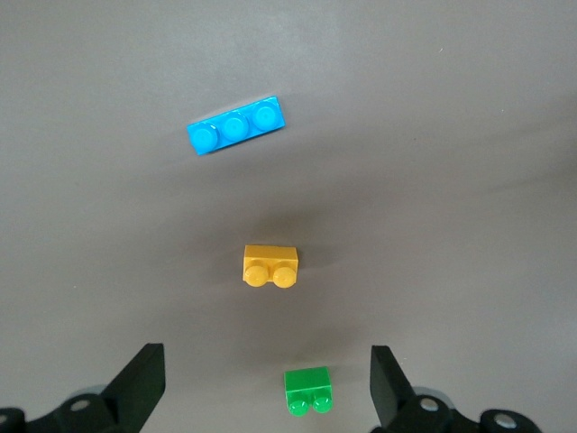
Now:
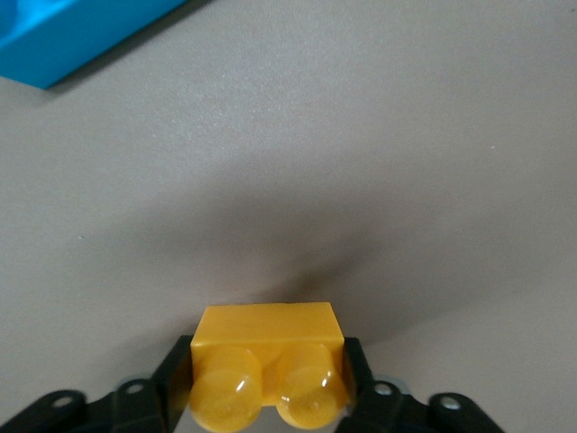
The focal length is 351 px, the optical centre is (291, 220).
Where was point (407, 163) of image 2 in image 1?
[337, 204]
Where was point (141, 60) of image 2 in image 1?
[244, 147]
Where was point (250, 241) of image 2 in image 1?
[270, 222]
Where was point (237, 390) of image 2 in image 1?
[259, 274]
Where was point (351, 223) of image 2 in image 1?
[310, 222]
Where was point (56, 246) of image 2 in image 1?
[194, 209]
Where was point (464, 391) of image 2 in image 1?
[343, 297]
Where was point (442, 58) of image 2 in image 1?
[359, 167]
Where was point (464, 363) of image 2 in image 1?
[345, 286]
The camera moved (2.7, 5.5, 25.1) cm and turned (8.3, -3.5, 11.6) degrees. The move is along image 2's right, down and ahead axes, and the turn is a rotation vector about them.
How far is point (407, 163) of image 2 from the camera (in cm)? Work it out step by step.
Same point in image 1: (337, 204)
Lens distortion: small
Without the rotation = (337, 204) rotated by (-8.3, 3.5, -11.6) degrees = (360, 243)
Disparity in y = 243 − 163 = 80 px
Pixels from centre = 243 − 220 = 23 px
Depth = (focal length × move down − pixels from centre × move ahead) ÷ disparity = (351 × 5.5 − 23 × 25.1) ÷ 80 = (1930.5 − 577.3) ÷ 80 = 1353.2 ÷ 80 = 16.9 cm
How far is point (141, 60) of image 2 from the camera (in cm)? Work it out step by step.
Same point in image 1: (244, 147)
Lens distortion: small
Without the rotation = (244, 147) rotated by (-8.3, 3.5, -11.6) degrees = (258, 207)
Disparity in y = 207 − 60 = 147 px
Pixels from centre = 207 − 220 = -13 px
Depth = (focal length × move down − pixels from centre × move ahead) ÷ disparity = (351 × 5.5 − (-13) × 25.1) ÷ 147 = (1930.5 − (-326.3)) ÷ 147 = 2256.8 ÷ 147 = 15.4 cm
